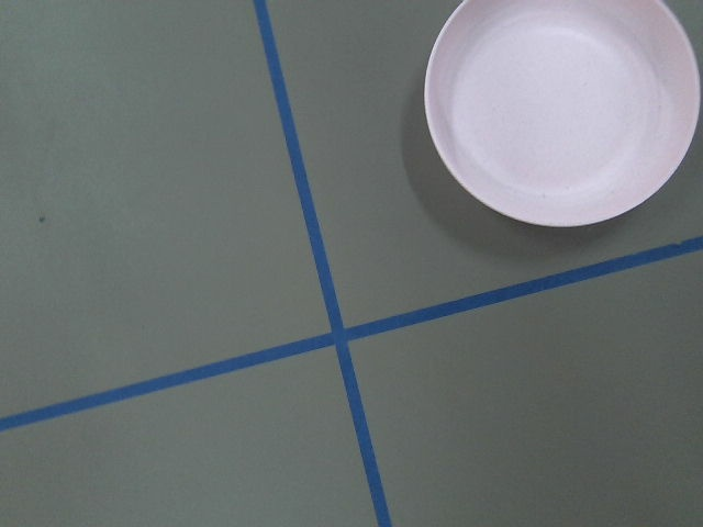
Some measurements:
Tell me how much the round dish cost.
I can't tell from the photo how much the dish cost.
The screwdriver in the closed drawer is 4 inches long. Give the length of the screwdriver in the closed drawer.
4 inches
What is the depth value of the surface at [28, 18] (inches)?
Approx. 17.3 in.
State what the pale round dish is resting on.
The dish is resting on a grey surface marked with blue lines.
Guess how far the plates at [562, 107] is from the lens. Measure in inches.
Approx. 15.7 in.
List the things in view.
A pale pink round dish and a grey surface with crossing blue lines are in view.
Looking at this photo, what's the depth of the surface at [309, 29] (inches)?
Approx. 16.7 in.
